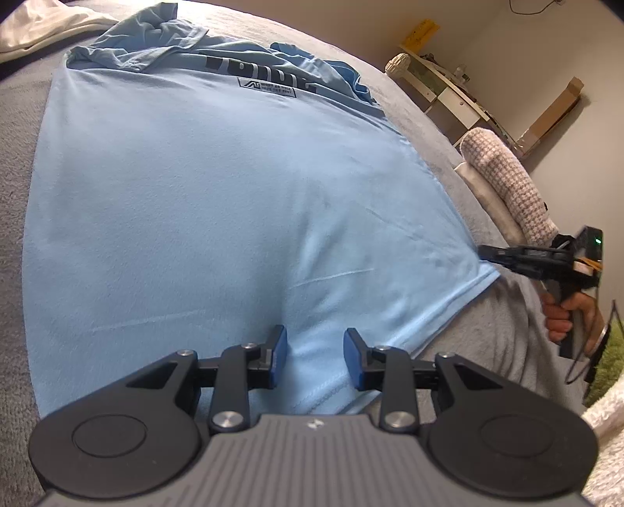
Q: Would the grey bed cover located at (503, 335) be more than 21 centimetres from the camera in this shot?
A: yes
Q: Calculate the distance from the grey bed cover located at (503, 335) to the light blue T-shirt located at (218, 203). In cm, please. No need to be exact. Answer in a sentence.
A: distance from the grey bed cover located at (503, 335) to the light blue T-shirt located at (218, 203) is roughly 34 centimetres
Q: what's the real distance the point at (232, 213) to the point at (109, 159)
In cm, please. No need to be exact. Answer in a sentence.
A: distance from the point at (232, 213) to the point at (109, 159) is roughly 9 centimetres
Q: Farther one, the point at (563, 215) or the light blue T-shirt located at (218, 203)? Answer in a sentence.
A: Looking at the point at (563, 215) and the light blue T-shirt located at (218, 203), the one further back is the point at (563, 215).
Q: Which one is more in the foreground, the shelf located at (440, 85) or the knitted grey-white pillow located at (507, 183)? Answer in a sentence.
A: Of the two, the shelf located at (440, 85) and the knitted grey-white pillow located at (507, 183), the one nearest the camera is the knitted grey-white pillow.
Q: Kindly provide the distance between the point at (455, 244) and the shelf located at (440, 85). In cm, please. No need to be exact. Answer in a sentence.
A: The distance from the point at (455, 244) to the shelf located at (440, 85) is 145 centimetres.
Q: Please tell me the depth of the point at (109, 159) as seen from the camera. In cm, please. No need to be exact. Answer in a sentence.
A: The point at (109, 159) has a depth from the camera of 14 centimetres.
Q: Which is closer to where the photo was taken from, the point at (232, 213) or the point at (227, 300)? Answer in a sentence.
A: The point at (232, 213) and the point at (227, 300) differ in depth, and the closer of them is the point at (227, 300).
